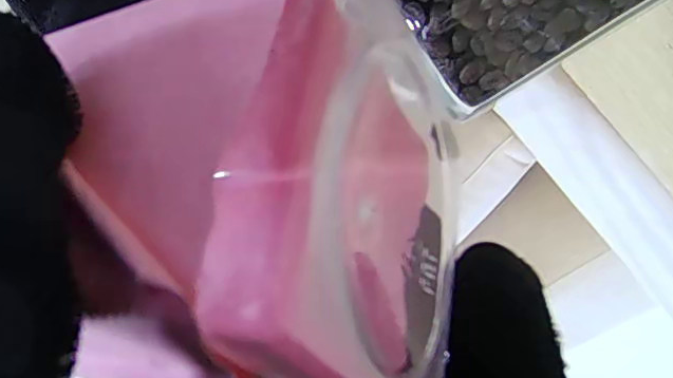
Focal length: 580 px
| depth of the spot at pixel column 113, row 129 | 0.08m |
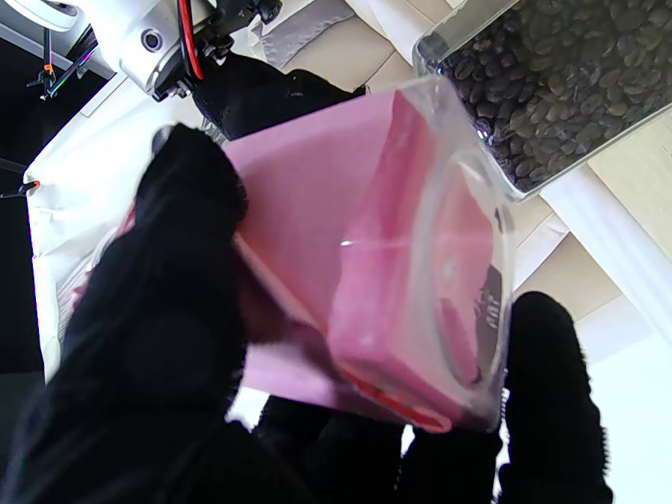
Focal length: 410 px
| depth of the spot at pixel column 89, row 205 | 1.10m |
